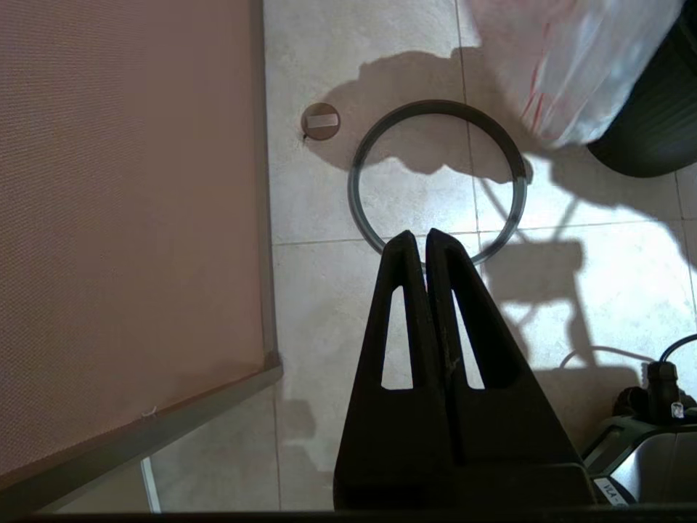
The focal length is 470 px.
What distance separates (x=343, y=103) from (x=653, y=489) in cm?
61.6

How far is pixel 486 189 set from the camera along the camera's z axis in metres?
0.691

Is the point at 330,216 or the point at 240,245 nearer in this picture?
the point at 240,245

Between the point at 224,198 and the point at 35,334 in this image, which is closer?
the point at 35,334

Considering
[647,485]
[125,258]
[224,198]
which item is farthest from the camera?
[224,198]

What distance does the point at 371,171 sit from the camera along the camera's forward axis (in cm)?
70.2

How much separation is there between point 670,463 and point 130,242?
48.0 centimetres

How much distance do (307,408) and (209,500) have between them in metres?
0.184

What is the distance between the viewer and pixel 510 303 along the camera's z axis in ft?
2.194

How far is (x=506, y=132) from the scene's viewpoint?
0.709 m

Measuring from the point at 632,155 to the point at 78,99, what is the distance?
63.5 centimetres

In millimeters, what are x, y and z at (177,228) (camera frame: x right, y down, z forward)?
(-138, -27, 395)

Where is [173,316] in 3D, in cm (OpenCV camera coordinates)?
(-13.8, 4.3, 38.2)

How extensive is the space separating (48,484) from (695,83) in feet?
1.914

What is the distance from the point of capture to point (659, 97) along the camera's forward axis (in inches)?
19.01

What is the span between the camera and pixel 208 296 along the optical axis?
45.1 centimetres

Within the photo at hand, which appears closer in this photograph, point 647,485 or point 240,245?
point 647,485

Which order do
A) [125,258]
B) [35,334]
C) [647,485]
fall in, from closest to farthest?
[35,334]
[125,258]
[647,485]

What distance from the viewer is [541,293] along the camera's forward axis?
66.7 cm

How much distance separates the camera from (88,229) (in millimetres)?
287

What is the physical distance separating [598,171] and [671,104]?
218mm

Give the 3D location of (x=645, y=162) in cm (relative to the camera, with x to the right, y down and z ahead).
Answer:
(40.2, -13.5, 61.8)

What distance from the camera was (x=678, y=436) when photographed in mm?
403
